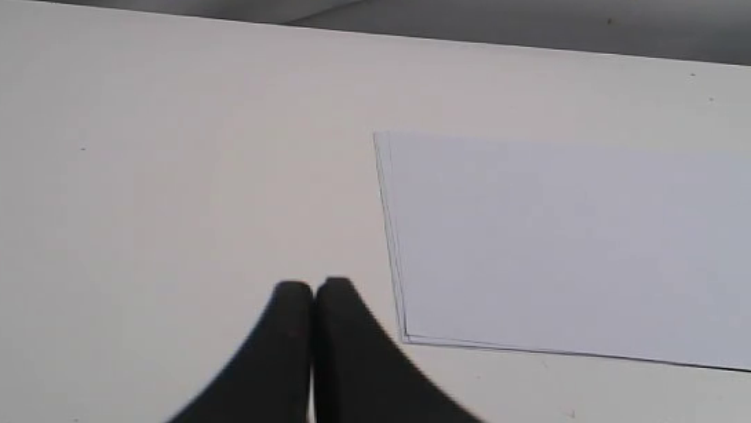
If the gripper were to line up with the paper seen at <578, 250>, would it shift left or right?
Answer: Right.
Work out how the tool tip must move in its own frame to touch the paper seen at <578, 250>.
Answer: Right: 6.5 in / down: 4.7 in / forward: 10.9 in.
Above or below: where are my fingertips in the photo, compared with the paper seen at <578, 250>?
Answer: Below.
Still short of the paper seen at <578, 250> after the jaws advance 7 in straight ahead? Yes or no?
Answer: Yes.
